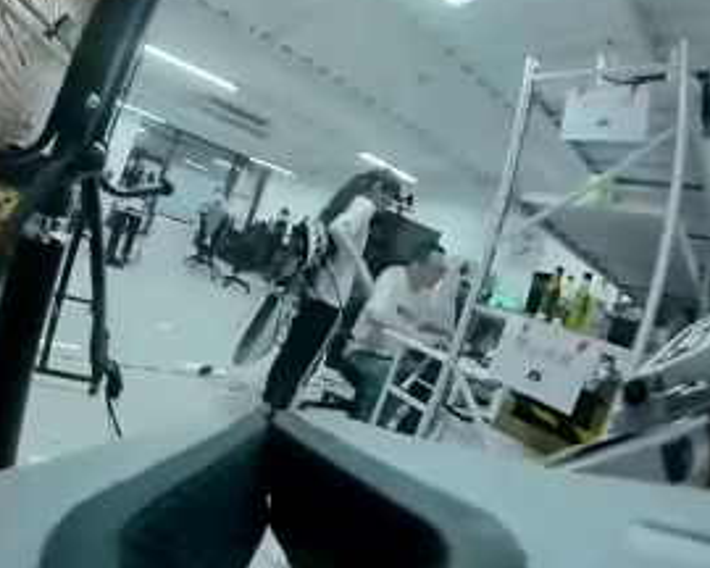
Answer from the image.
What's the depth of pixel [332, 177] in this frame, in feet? Maybe 13.6 feet.
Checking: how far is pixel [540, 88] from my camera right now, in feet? It's roughly 4.7 feet from the lens.
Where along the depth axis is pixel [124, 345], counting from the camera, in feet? That's 7.5 feet.
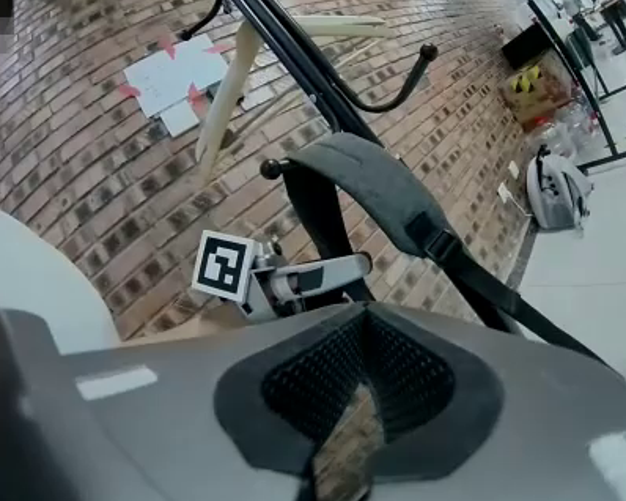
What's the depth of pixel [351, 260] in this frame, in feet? Maybe 0.9 feet.
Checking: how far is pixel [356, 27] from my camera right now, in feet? It's roughly 1.0 feet from the lens.
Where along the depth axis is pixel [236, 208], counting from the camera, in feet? That's 2.1 feet.
